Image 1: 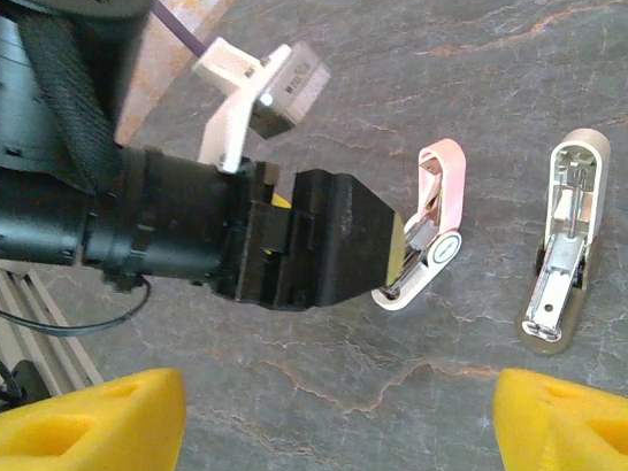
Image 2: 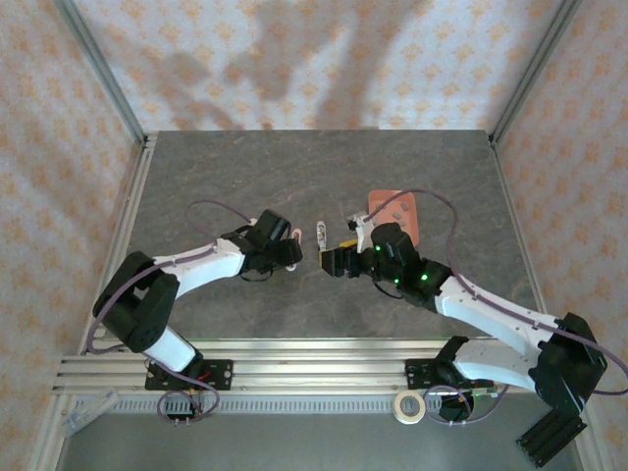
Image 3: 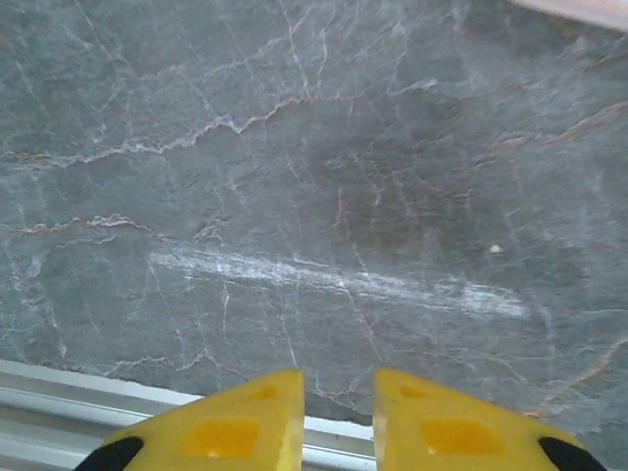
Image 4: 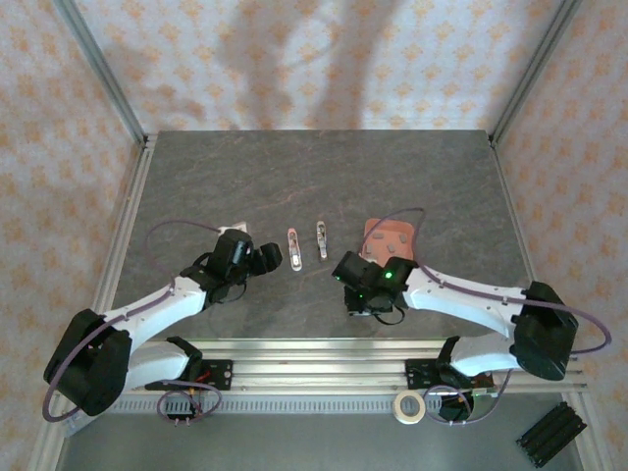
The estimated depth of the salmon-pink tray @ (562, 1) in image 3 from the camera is 11.8 centimeters.
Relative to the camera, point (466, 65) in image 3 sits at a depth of 12.9 centimeters.
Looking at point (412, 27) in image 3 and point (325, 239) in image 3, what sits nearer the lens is point (412, 27) in image 3.
